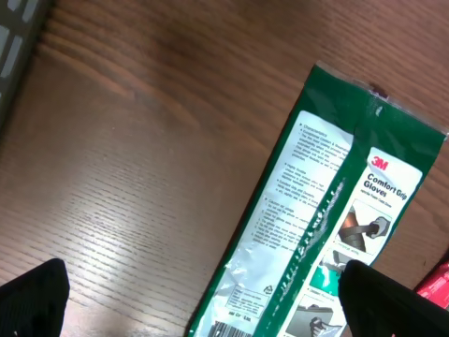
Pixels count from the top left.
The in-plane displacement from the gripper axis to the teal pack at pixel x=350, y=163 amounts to 12.6 centimetres to the right and 3.6 centimetres down.
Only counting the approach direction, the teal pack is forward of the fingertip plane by 16.1 centimetres.
